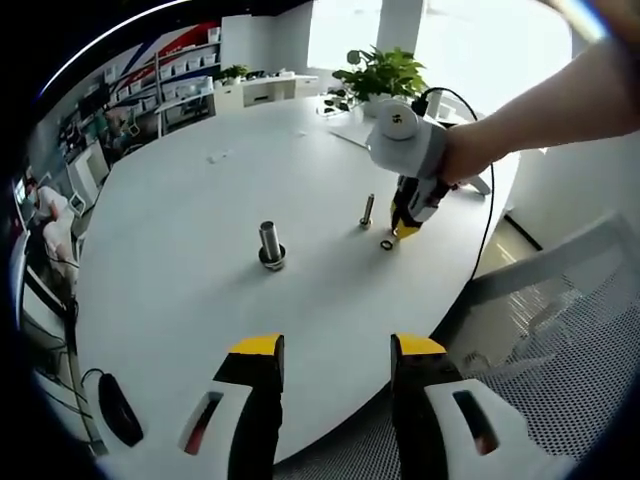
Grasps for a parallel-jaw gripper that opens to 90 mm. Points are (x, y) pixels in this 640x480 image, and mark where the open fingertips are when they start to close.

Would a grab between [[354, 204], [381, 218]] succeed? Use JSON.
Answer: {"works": true}

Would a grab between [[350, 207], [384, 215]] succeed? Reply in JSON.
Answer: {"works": true}

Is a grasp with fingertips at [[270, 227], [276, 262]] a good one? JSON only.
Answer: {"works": true}

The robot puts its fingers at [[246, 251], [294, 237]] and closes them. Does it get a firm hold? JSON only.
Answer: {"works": true}

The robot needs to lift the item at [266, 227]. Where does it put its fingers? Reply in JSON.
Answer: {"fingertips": [[254, 247], [286, 240]]}

